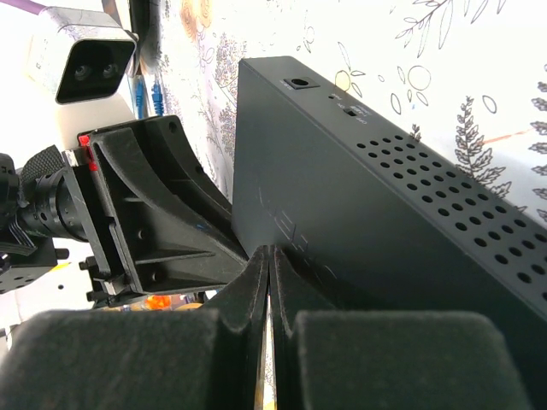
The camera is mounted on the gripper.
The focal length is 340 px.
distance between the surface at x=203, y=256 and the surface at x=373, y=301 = 4.7 inches
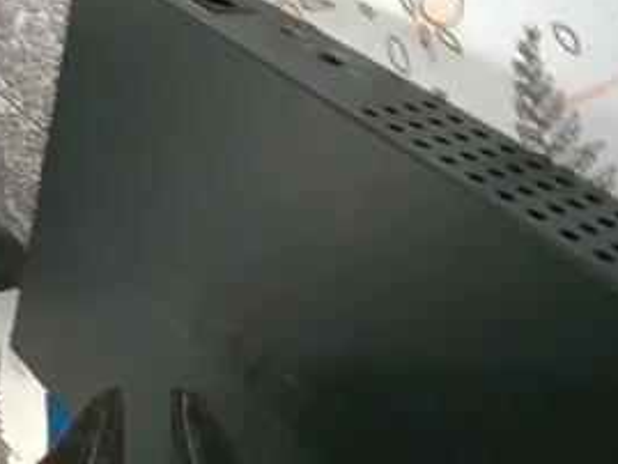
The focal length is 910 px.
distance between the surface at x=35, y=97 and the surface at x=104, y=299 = 3.0 inches
